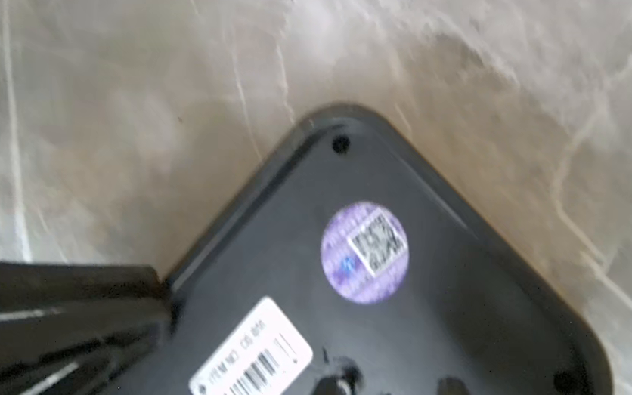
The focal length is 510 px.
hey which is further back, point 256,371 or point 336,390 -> Point 256,371.
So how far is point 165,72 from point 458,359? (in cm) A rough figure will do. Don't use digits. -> Fourteen centimetres.
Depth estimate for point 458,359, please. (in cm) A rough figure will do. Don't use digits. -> Thirteen centimetres.
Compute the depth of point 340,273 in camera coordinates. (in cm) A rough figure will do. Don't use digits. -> Fourteen centimetres.
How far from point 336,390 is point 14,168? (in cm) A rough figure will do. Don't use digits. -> Seventeen centimetres.
